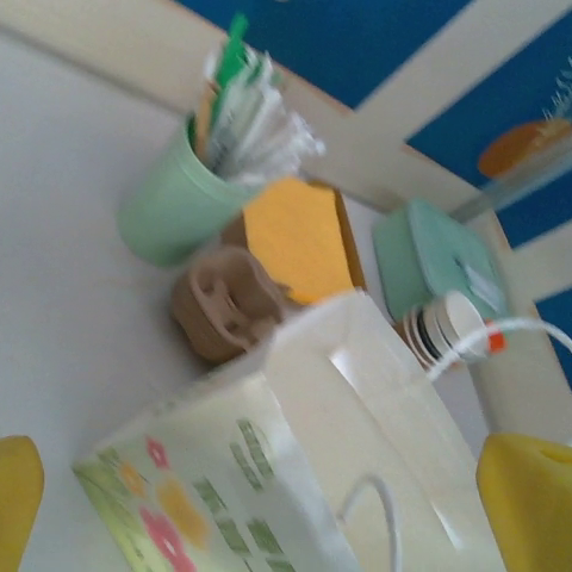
**Question:** Which way must you shift to be aligned with the white printed paper bag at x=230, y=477: left or right?
**Answer:** Left!

**Question:** How far is the white printed paper bag beyond where the jaws currently end, along the gripper axis?
**Answer:** 9 centimetres.

**Question:** Along the tool's up/down axis, how far is the white printed paper bag from the gripper's pointing line?
**Answer:** Move 11 centimetres down.

